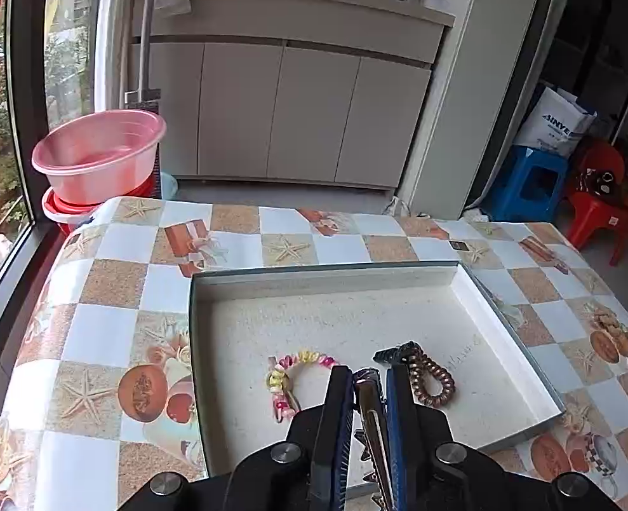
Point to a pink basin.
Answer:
(100, 153)

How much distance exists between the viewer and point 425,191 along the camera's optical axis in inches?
62.19

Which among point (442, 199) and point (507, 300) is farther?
point (442, 199)

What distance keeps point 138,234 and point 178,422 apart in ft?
0.783

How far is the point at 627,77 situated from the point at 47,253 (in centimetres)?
284.6

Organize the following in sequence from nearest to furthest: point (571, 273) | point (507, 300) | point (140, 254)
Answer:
point (140, 254) → point (507, 300) → point (571, 273)

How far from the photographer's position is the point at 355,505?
0.231 m

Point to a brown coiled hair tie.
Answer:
(433,379)

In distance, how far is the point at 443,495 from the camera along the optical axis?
6.3 centimetres

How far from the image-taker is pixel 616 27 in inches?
54.18

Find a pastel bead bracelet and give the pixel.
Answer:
(285, 379)

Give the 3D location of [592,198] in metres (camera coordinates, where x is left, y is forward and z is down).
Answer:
(-1.328, 1.536, -0.298)

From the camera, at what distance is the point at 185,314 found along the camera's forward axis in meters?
0.349

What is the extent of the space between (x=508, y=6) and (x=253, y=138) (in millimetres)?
1099

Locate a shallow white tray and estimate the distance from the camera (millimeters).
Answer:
(500, 323), 356 millimeters

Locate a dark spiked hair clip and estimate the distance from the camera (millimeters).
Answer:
(374, 444), 107 millimeters

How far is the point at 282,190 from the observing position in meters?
1.667

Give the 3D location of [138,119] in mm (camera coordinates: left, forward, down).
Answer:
(532, 1035, -402)

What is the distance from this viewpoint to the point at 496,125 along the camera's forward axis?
141.6cm

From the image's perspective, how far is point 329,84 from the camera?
1380mm

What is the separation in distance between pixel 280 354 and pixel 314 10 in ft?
4.185

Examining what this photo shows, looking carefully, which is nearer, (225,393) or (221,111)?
(225,393)
